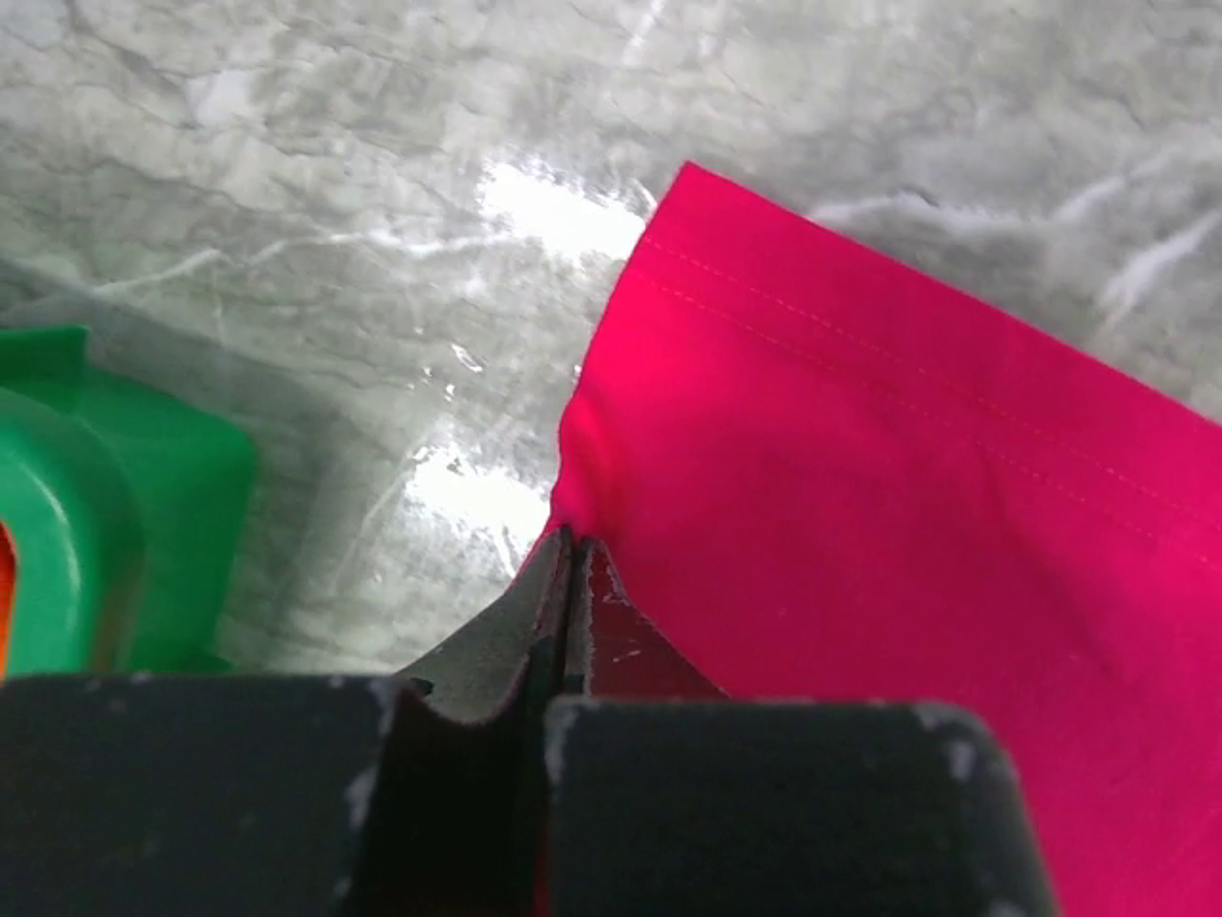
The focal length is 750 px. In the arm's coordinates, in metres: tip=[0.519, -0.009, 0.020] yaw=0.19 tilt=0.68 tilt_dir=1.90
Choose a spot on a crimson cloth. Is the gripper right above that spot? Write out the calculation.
Crimson cloth: at (854, 482)
Spot straight below the gripper: (580, 547)
Error right in the picture: about 0.053 m
Error up in the picture: about 0.016 m
Picture right, in the arm's axes = (cos(yaw), sin(yaw)) = (cos(0.19), sin(0.19)) = (0.982, 0.189)
Picture up, in the arm's axes = (-sin(yaw), cos(yaw)) = (-0.189, 0.982)
Move = error right * picture right + error up * picture up = 0.053 * (0.982, 0.189) + 0.016 * (-0.189, 0.982) = (0.049, 0.026) m
Target = tip + move = (0.519, -0.009) + (0.049, 0.026) = (0.568, 0.017) m
Distance to move = sqrt(0.049^2 + 0.026^2) = 0.055 m
Lined up (within 0.02 m)? 0.055 >= 0.02, so no
